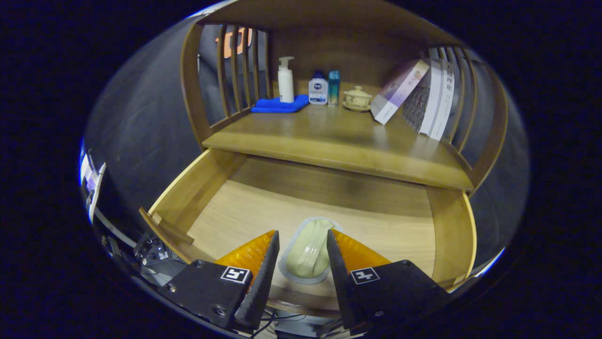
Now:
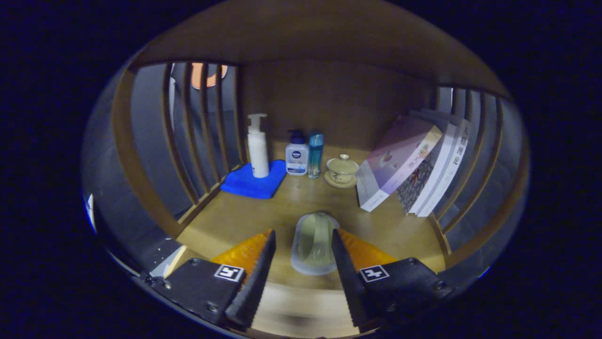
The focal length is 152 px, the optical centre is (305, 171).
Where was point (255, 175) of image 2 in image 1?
[281, 101]
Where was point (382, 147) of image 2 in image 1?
[388, 82]
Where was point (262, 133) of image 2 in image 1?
[290, 70]
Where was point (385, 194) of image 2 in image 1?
[394, 106]
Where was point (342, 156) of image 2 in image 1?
[356, 87]
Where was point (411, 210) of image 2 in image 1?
[421, 129]
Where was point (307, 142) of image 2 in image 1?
[327, 77]
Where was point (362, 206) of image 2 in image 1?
[376, 118]
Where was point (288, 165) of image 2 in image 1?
[310, 95]
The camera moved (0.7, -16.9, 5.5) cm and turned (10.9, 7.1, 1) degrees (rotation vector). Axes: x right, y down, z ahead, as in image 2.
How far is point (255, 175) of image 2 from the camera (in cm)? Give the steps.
Same point in image 1: (281, 101)
Lens distortion: too large to triangulate
Depth: about 37.7 cm
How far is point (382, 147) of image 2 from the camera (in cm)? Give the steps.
Same point in image 1: (388, 82)
Lens distortion: too large to triangulate
Depth: about 34.0 cm
